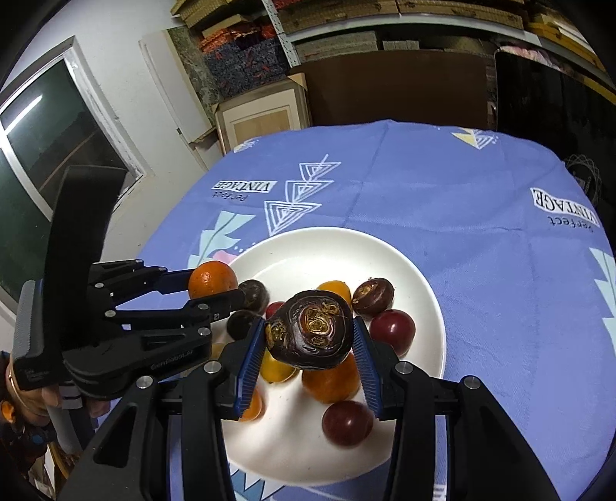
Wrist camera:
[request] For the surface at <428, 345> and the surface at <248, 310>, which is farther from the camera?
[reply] I think the surface at <248, 310>.
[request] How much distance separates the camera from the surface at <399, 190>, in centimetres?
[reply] Roughly 31 centimeters.
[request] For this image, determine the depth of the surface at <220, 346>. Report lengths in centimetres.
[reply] It's roughly 21 centimeters from the lens.
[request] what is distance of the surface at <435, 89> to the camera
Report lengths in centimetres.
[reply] I'd estimate 66 centimeters.
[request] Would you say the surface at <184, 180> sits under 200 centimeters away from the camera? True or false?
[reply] True
